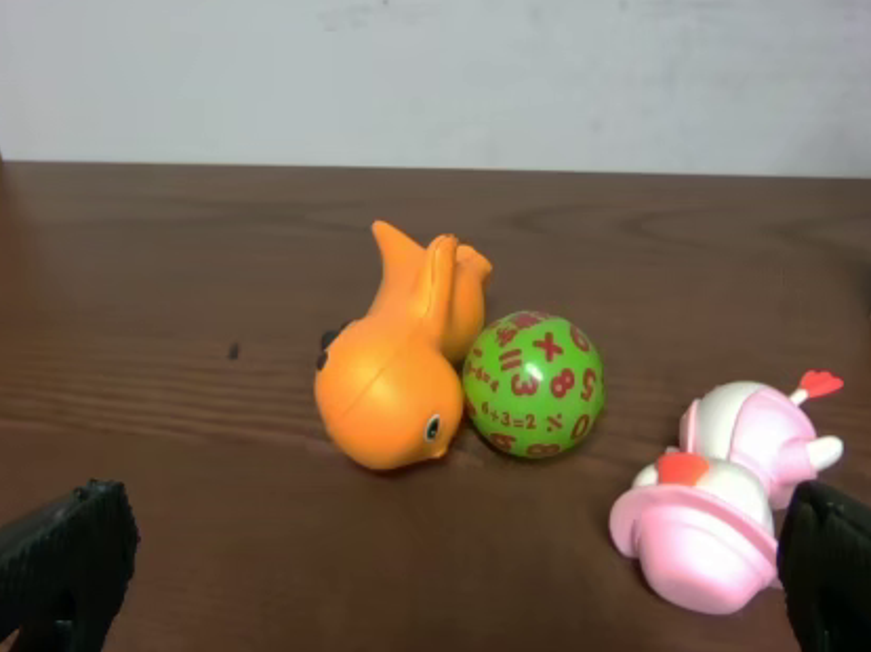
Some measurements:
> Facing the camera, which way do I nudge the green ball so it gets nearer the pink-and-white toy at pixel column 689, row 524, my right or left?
left
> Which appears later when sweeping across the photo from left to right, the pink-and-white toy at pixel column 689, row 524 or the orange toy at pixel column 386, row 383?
the pink-and-white toy
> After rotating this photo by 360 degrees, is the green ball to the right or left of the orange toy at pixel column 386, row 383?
right
